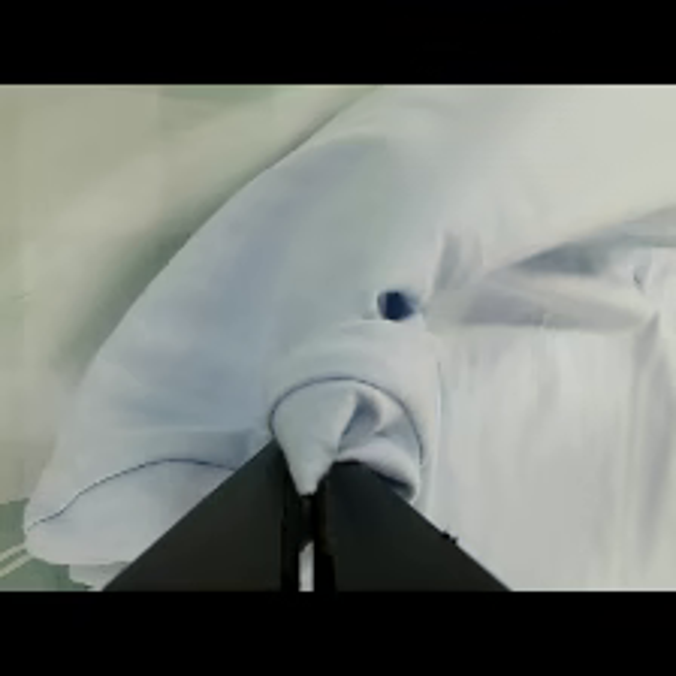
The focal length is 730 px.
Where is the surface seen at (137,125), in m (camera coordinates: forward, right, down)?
(0.211, -0.052, -0.066)

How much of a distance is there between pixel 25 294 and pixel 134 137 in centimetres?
5.5

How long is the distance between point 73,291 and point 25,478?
0.057m

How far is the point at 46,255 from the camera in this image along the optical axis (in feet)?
0.669

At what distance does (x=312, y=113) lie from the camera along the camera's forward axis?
245 mm

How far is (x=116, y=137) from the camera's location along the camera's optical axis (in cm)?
20.8

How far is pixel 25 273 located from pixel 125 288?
0.029 m

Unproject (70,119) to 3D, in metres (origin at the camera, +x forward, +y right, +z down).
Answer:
(0.200, -0.067, -0.064)

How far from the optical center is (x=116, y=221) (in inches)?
8.42

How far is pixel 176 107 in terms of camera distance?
0.217 metres

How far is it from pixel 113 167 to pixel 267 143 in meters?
0.053

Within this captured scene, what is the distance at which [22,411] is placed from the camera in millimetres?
209

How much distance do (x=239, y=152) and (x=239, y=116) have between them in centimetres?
1.1

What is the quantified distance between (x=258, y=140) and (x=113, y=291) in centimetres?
6.8

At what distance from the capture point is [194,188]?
22.6cm

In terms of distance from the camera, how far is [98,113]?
204 millimetres

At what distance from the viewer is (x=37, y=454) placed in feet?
0.703

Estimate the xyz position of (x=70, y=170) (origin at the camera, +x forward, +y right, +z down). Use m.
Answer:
(0.203, -0.068, -0.050)
